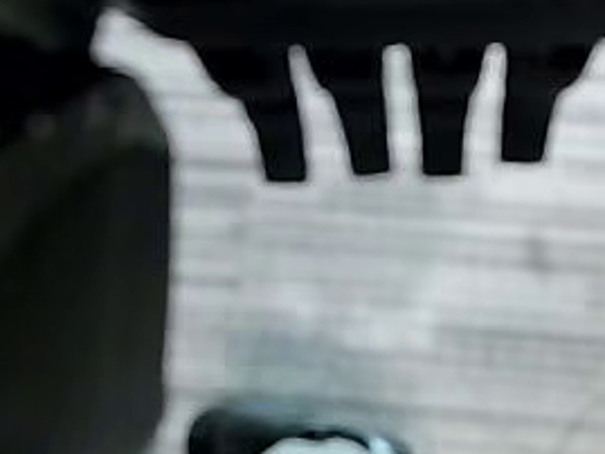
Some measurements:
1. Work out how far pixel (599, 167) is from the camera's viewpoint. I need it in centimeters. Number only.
55.7
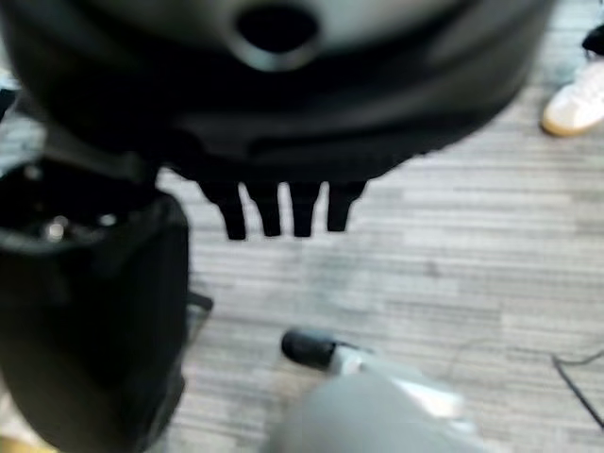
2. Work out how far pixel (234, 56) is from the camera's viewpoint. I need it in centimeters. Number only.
4.8
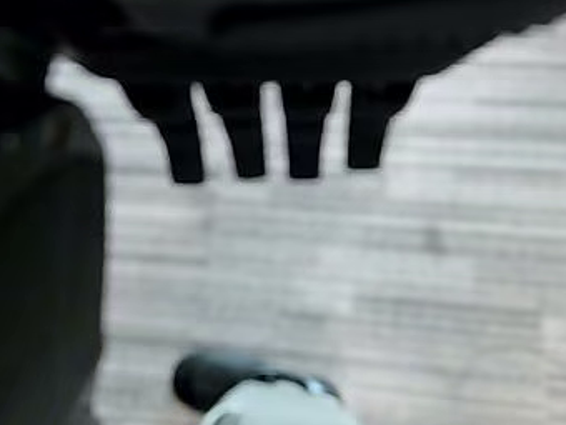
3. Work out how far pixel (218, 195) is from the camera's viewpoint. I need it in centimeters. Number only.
60.1
